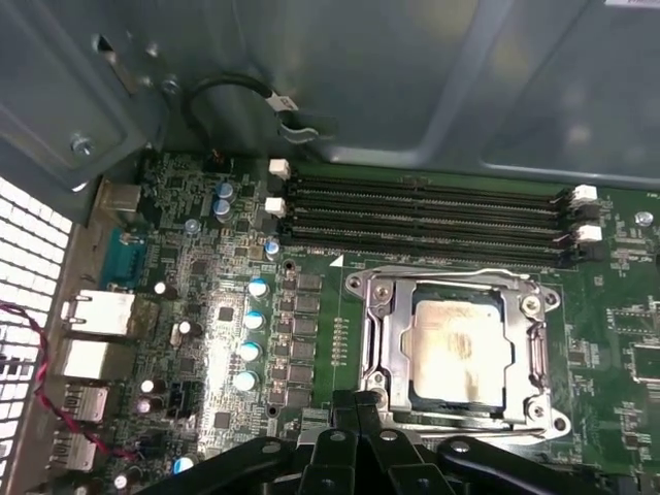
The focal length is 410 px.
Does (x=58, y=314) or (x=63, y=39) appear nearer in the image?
(x=63, y=39)

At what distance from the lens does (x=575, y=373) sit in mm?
185

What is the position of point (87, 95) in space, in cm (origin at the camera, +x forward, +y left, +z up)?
(12.9, 7.6, 5.0)

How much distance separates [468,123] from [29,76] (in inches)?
6.22

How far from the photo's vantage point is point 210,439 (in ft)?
0.572

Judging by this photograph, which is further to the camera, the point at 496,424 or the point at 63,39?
the point at 496,424

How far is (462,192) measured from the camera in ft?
0.682

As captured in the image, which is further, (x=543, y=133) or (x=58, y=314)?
(x=543, y=133)

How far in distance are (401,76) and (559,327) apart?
0.135 metres

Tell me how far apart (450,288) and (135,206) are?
14.7 cm

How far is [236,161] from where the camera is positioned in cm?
21.3

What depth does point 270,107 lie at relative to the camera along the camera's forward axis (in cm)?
17.7

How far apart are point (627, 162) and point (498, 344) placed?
109mm

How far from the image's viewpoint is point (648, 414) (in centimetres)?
18.1

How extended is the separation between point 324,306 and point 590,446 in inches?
5.17

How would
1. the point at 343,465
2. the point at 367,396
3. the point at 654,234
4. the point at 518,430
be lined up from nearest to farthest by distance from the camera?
1. the point at 343,465
2. the point at 367,396
3. the point at 518,430
4. the point at 654,234

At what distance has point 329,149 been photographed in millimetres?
210

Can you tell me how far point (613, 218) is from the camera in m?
0.208

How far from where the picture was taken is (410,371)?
0.178 meters

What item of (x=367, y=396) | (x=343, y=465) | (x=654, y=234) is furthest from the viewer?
(x=654, y=234)

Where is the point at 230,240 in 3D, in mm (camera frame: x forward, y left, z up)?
(200, 47, 6)

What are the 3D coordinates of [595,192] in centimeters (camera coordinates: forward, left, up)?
(19.2, -12.7, 2.8)

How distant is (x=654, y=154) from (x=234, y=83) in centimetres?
19.0
